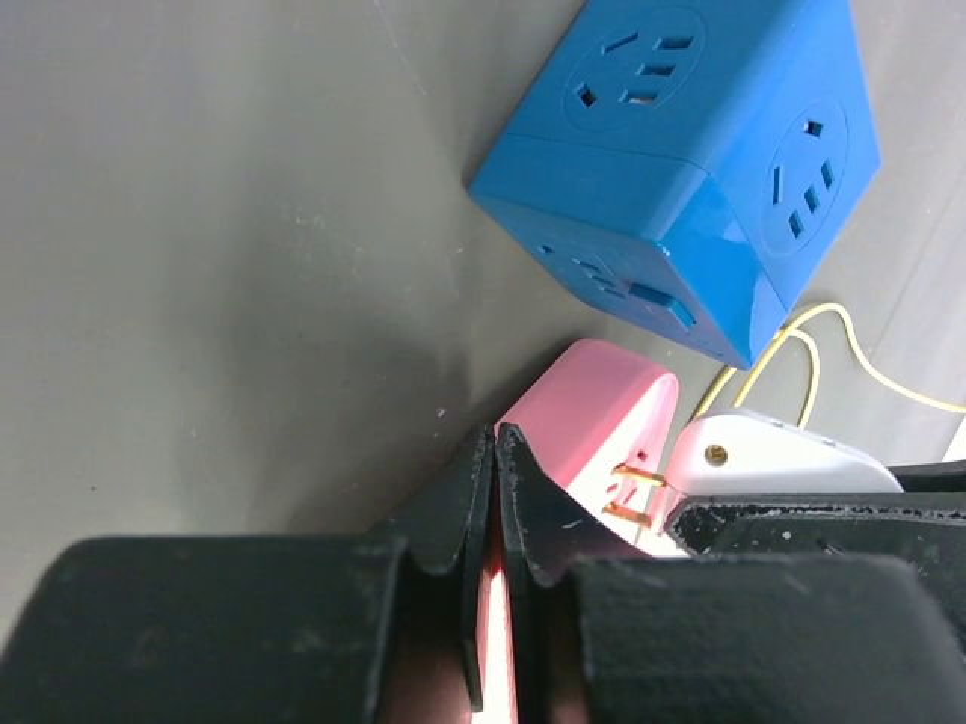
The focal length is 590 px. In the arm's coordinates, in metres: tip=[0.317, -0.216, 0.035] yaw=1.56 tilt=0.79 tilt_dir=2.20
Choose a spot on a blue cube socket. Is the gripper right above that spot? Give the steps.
Blue cube socket: pixel (686, 159)
Spot straight below the gripper: (449, 408)
Gap right in the picture ~ 0.014 m
Gap up in the picture ~ 0.069 m
Picture right, in the arm's axes = (cos(yaw), sin(yaw)) = (cos(1.56), sin(1.56)) = (0.011, 1.000)
Picture up, in the arm's axes = (-sin(yaw), cos(yaw)) = (-1.000, 0.011)
Move = gap right * picture right + gap up * picture up = 0.014 * (0.011, 1.000) + 0.069 * (-1.000, 0.011) = (-0.069, 0.015) m
Goal = tip + move = (0.317, -0.216) + (-0.069, 0.015) = (0.248, -0.201) m
Distance to move = sqrt((-0.069)**2 + 0.015**2) = 0.071 m
Lined up (within 0.02 m)? 0.071 >= 0.02, so no
